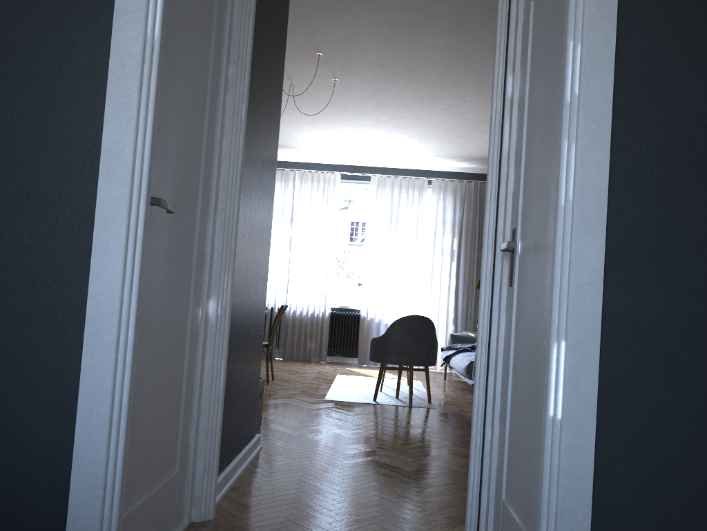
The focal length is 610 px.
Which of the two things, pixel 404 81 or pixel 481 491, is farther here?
pixel 404 81

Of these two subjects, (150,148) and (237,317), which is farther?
(237,317)

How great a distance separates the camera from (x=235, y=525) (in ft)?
7.58

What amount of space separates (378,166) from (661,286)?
7.95 meters

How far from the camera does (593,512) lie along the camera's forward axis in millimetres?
1383

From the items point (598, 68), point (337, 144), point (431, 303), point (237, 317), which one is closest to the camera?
point (598, 68)

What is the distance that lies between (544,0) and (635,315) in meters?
1.19

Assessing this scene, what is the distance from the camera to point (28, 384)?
144 cm

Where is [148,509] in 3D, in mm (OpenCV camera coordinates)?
(-630, 721, 1884)

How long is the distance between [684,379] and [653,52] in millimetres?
760

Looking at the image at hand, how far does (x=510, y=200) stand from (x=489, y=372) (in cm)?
65

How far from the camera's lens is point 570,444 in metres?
1.36

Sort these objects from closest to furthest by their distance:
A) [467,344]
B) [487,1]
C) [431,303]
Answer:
[487,1] < [467,344] < [431,303]

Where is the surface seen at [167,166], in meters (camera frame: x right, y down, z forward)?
(-0.57, -0.33, 1.86)

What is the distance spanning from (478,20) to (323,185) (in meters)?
4.75

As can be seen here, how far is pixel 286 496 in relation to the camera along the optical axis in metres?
2.69

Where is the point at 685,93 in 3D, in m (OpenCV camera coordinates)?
(0.77, -0.42, 1.42)

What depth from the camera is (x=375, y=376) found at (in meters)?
7.56

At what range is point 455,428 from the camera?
455 centimetres

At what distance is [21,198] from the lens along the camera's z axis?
4.81ft

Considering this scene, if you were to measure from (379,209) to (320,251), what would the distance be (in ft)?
3.48

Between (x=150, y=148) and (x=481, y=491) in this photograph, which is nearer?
(x=150, y=148)

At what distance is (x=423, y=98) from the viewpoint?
6227mm
